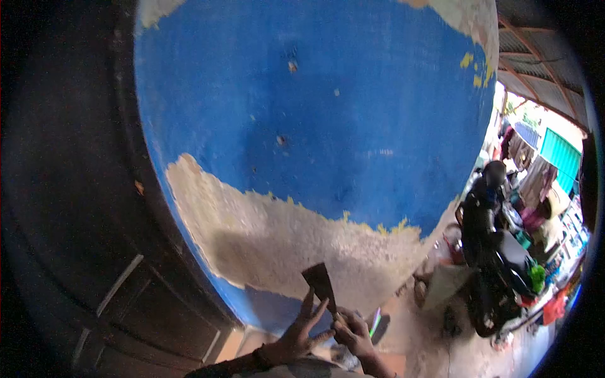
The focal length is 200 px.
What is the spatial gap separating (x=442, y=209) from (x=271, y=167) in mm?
275

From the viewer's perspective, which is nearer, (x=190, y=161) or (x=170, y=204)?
(x=190, y=161)

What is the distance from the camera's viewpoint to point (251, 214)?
363 mm

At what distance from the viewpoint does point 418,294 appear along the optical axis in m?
1.193

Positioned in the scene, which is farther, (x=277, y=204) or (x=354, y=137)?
(x=277, y=204)

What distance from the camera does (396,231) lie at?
287mm

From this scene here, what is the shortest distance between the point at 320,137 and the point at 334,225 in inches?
6.06

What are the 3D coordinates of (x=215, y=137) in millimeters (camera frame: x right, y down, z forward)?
(-134, -72, 289)

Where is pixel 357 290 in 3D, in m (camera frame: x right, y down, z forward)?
(0.149, 0.273, 0.420)

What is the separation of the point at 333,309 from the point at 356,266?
0.349 ft

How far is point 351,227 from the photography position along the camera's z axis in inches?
12.22

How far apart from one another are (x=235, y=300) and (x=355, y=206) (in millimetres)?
794

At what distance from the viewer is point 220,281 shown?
0.654m

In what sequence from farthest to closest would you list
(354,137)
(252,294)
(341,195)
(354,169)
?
(252,294) → (341,195) → (354,169) → (354,137)

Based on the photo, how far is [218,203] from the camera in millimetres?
377

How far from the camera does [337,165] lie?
258mm

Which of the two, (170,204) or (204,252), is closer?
(170,204)

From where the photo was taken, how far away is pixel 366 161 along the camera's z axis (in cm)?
24.4

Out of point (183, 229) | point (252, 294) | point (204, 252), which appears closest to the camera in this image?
point (183, 229)

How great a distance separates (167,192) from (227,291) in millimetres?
554

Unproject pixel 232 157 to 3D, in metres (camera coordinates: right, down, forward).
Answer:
(-0.107, -0.040, 0.301)

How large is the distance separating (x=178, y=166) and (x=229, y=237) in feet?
0.688

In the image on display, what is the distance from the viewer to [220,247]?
0.489m
